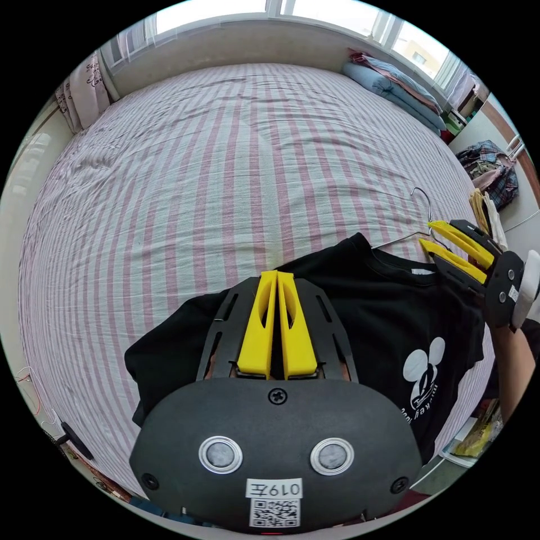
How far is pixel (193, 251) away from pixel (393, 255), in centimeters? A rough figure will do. 29
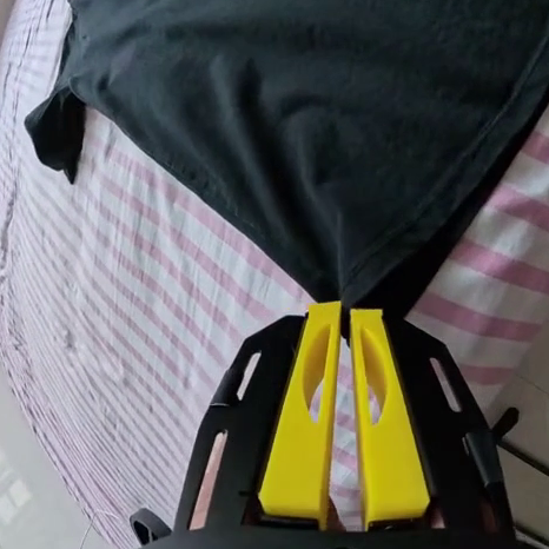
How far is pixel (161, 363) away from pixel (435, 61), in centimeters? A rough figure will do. 42
